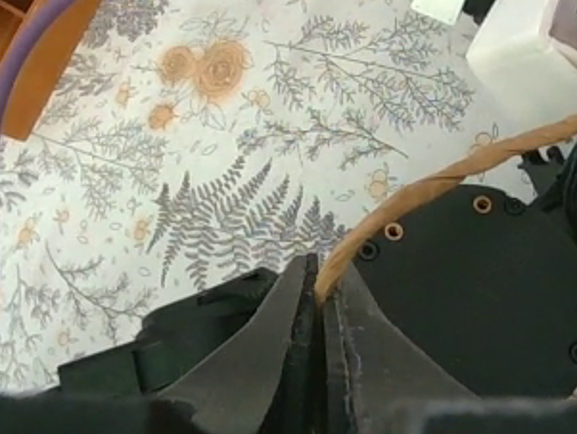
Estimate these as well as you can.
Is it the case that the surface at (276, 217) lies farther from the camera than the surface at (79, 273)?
No.
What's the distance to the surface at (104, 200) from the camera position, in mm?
That's 544 millimetres.
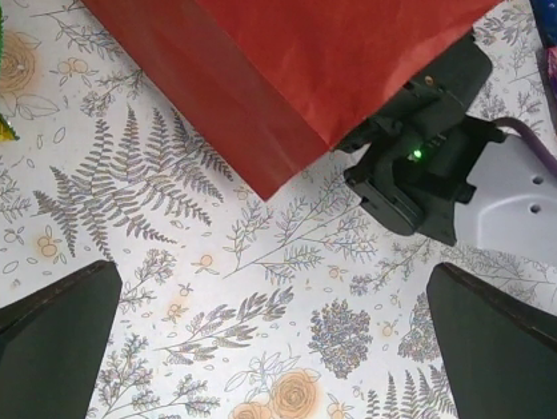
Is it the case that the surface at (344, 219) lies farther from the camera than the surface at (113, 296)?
Yes.
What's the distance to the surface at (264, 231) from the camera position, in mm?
That's 400 millimetres.
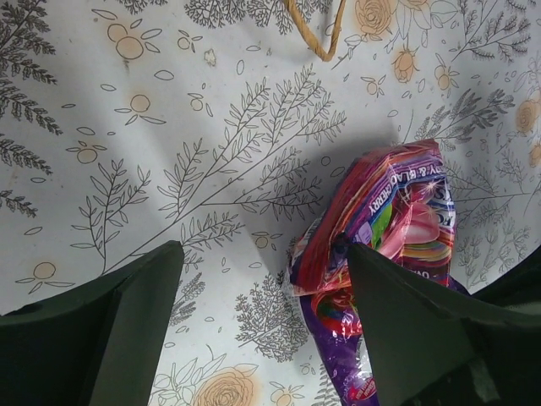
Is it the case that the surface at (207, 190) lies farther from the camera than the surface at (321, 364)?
No.
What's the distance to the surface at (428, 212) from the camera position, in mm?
That's 181 millimetres.
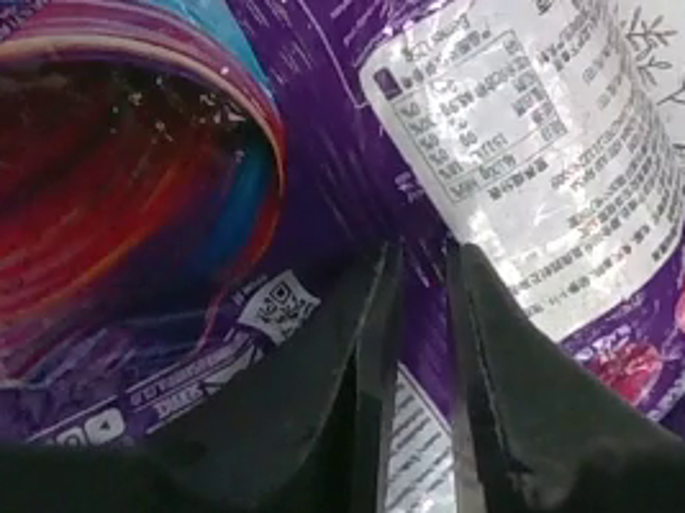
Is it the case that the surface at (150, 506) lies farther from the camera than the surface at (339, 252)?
No.
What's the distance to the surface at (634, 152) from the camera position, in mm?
That's 154 millimetres.
